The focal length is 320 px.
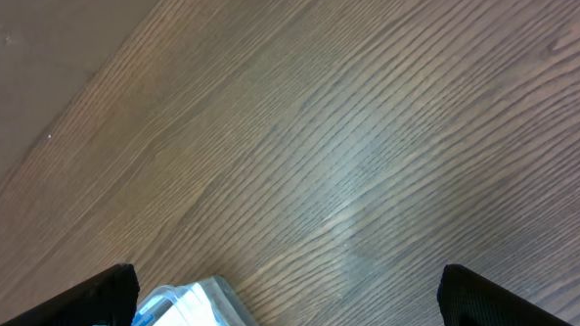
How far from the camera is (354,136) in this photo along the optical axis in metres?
0.340

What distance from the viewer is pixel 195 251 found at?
15.43 inches

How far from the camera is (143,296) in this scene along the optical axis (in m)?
0.411

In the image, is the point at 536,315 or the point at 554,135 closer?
the point at 536,315

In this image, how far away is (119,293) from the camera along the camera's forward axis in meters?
0.086

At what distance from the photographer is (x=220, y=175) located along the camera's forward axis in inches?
15.26

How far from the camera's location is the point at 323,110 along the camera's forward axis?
13.89 inches

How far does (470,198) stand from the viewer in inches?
11.89

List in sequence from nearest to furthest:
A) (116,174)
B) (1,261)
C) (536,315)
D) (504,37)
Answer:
(536,315) < (504,37) < (116,174) < (1,261)

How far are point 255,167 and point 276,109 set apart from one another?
0.238 ft

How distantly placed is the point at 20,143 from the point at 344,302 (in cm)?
53.2

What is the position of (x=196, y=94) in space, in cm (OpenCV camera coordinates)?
(-12.1, -8.8, 40.7)

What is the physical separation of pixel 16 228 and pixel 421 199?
1.977 feet

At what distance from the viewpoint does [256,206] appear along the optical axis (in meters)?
0.370

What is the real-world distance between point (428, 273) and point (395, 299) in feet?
0.136

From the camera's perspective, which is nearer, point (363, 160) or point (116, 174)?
point (363, 160)

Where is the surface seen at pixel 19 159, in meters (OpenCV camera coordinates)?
(-0.440, -0.006, 0.502)

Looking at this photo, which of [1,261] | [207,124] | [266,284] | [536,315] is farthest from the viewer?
[1,261]

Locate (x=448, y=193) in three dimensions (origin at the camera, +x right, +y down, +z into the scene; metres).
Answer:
(0.153, 0.029, 0.308)

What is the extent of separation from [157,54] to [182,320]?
339mm

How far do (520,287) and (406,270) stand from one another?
3.80 inches

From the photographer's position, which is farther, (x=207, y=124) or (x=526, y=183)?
(x=207, y=124)

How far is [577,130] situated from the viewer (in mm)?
281
